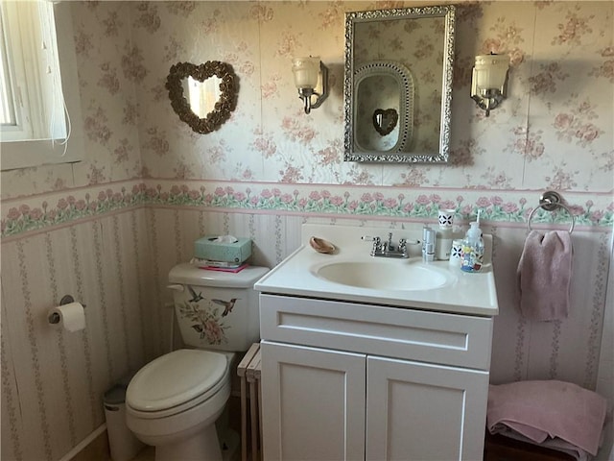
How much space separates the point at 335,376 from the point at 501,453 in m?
0.62

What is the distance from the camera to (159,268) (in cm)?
229

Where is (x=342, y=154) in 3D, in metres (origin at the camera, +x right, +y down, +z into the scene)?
(0.14, -0.30, 1.93)

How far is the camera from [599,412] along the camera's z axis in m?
1.65

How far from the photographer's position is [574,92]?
1658mm

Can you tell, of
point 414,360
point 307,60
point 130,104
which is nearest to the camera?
point 414,360

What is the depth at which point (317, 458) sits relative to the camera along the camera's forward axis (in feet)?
5.38

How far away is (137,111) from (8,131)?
2.01 feet

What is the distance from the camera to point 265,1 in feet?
6.28

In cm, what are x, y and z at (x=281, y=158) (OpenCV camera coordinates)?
(-10, -29, 201)

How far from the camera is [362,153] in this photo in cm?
188

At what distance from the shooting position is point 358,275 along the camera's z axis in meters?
1.81

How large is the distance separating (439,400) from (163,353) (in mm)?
1421

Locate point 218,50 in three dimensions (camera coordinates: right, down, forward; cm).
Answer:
(-36, -73, 200)

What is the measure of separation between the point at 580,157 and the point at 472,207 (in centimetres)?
39

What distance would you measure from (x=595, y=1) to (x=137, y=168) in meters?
1.84

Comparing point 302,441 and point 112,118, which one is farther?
point 112,118

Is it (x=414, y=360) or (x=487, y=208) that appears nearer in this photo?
(x=414, y=360)

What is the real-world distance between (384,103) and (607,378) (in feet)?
4.19

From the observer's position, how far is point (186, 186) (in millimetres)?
2162

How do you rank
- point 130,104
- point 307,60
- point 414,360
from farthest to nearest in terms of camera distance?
point 130,104 → point 307,60 → point 414,360

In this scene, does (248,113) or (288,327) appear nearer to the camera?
(288,327)

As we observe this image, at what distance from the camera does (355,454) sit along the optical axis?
1588 mm
